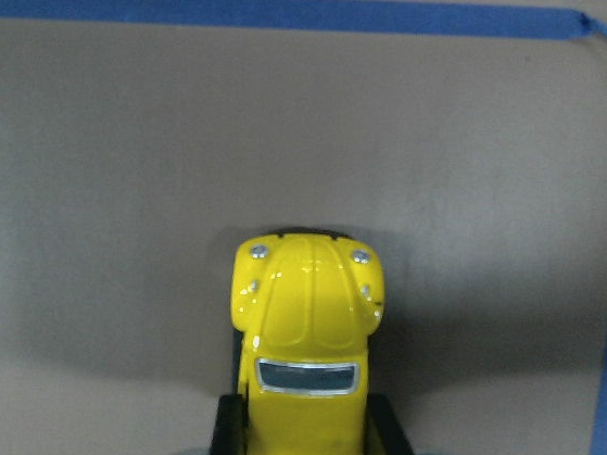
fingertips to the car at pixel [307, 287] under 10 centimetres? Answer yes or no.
Yes

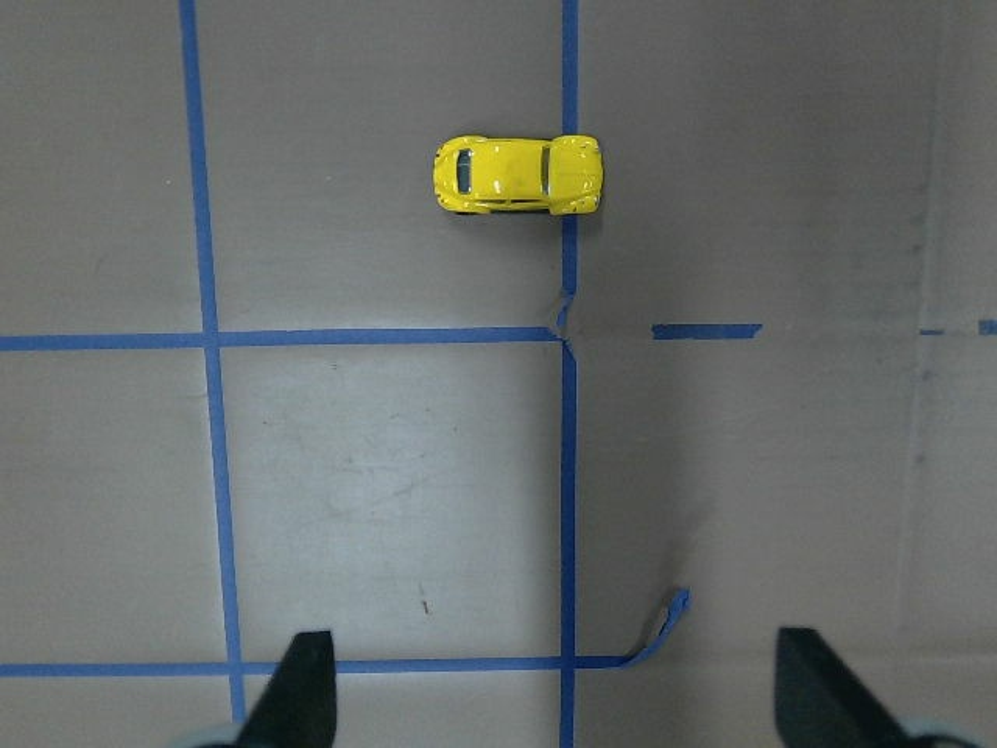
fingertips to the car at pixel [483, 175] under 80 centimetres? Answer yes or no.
Yes

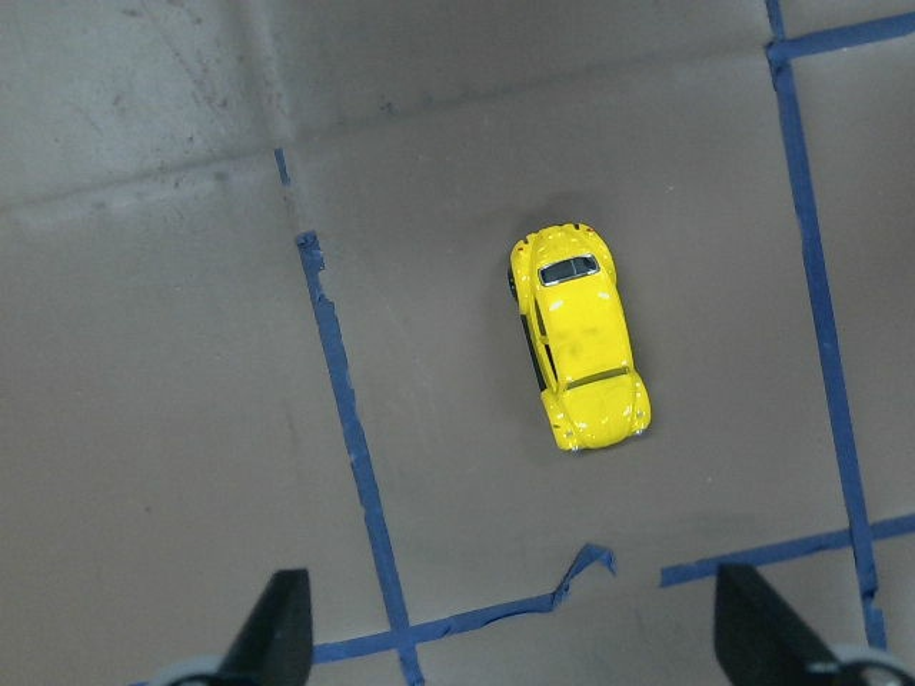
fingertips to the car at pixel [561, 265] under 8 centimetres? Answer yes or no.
No

